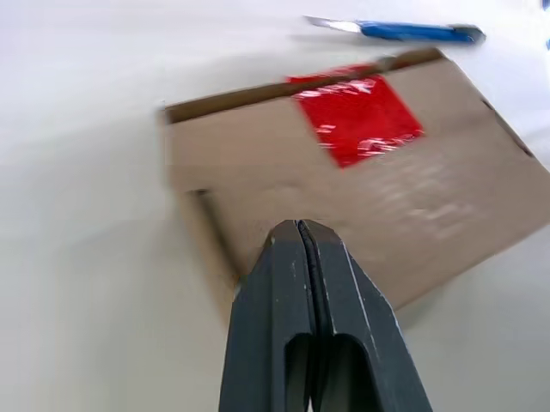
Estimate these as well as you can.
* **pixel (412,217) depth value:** 11.5 centimeters
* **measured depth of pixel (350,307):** 6.1 centimeters
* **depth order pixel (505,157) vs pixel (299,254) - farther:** pixel (505,157)
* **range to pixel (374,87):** 14.2 centimeters
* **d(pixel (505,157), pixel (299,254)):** 11.0 centimeters
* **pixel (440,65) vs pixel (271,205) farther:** pixel (440,65)
